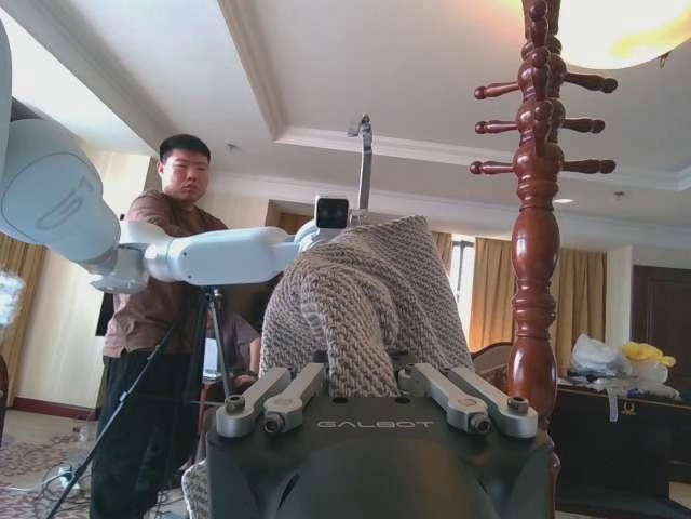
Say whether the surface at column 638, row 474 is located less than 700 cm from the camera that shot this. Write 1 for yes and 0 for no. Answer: 1
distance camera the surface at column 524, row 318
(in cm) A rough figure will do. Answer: 74 cm
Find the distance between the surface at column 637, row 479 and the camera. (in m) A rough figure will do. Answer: 3.08 m
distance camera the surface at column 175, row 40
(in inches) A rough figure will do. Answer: 99 in
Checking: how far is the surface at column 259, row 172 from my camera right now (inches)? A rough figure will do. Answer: 180 in
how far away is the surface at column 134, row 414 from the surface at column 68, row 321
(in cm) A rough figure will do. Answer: 299 cm
